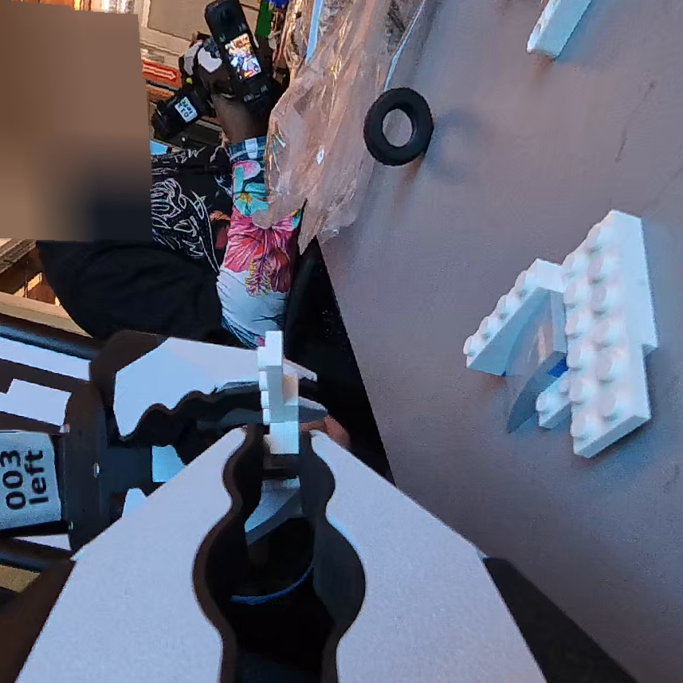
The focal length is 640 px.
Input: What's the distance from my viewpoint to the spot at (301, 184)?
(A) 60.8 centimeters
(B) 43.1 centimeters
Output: (B)
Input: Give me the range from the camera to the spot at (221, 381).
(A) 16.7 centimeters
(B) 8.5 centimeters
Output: (A)
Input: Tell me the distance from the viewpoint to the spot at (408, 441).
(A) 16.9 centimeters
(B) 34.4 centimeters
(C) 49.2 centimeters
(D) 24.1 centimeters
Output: (D)
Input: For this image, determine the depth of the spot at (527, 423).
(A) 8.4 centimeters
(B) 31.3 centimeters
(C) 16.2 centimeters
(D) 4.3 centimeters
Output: (C)
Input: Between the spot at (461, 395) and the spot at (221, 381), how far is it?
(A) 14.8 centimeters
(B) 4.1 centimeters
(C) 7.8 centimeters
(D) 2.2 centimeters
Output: (C)
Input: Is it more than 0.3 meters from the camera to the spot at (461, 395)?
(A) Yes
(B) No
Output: (B)
